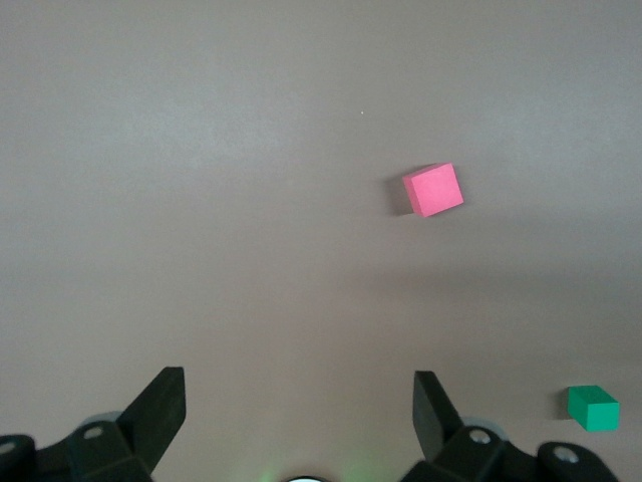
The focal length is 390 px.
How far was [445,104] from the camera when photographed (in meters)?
0.57

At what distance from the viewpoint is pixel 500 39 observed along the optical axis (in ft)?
1.82

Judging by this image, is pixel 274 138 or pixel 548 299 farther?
pixel 548 299

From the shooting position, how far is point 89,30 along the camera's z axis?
55.9cm

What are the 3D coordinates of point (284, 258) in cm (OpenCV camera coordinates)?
(-6.3, 2.1, 62.1)

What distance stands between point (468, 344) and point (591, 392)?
0.22 meters

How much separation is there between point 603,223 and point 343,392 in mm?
499

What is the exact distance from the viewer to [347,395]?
0.67 meters

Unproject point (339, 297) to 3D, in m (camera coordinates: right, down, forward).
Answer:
(0.025, 0.085, 0.633)

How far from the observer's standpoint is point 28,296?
639 millimetres

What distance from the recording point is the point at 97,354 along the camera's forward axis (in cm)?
65.8

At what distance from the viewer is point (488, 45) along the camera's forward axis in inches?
21.86

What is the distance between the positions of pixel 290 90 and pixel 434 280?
0.37 meters

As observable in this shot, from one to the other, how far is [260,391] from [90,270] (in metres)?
0.34

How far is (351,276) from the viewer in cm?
62.6

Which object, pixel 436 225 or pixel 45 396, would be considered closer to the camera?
pixel 436 225

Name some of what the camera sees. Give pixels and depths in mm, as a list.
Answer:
- green cube [593,408]: 613 mm
- red cube [434,191]: 537 mm

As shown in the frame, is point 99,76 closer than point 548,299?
Yes
